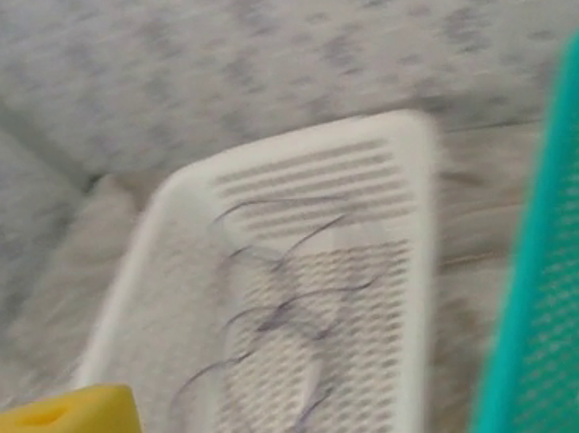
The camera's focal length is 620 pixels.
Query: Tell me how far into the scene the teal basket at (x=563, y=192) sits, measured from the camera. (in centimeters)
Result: about 35.0 cm
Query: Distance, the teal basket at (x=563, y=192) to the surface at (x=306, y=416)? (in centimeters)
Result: about 24.8 cm
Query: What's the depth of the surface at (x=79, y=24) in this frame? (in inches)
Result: about 24.8 in
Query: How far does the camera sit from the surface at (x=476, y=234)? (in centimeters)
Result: about 47.8 cm
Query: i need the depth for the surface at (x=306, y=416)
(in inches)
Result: about 18.3 in
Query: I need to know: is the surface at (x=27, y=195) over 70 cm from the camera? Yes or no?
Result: yes
